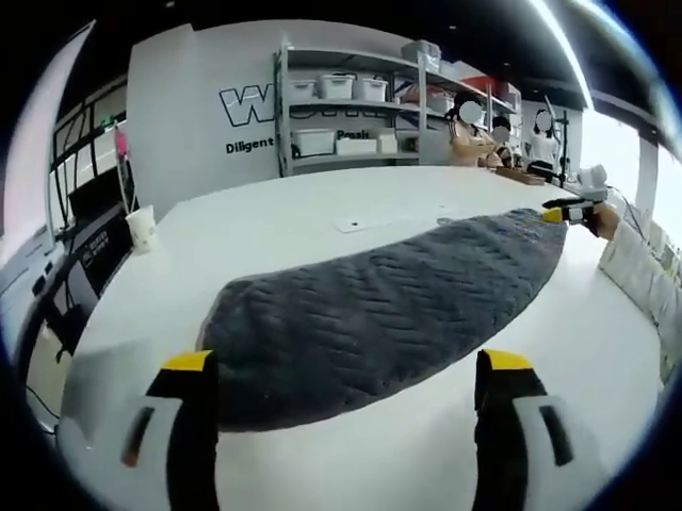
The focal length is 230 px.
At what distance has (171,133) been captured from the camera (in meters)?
1.546

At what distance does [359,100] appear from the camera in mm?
1731

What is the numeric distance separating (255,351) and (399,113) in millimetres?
3208

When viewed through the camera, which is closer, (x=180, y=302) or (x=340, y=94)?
(x=180, y=302)

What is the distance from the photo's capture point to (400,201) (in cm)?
50.4

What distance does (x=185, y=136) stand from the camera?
1667 millimetres

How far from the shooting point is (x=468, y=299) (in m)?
0.193

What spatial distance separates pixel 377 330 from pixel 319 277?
0.304 ft

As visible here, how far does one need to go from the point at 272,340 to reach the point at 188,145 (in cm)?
254.4

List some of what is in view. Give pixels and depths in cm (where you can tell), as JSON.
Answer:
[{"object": "white table", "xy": [266, 229], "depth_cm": 38.6}, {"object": "paper cup", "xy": [139, 228]}, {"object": "grey quilted towel", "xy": [373, 313], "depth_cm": 18.7}]

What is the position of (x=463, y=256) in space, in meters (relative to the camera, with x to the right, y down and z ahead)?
(0.149, 0.000, 0.259)

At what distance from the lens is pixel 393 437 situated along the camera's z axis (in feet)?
0.343

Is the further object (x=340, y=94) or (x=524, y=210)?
(x=340, y=94)

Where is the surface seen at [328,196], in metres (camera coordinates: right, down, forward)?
(-0.042, -0.151, 0.559)

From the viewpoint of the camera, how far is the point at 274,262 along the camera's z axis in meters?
0.289

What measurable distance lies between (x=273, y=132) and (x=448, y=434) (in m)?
2.625

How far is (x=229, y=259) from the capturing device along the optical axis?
300mm

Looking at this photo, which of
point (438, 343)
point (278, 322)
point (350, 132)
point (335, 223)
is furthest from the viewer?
point (350, 132)
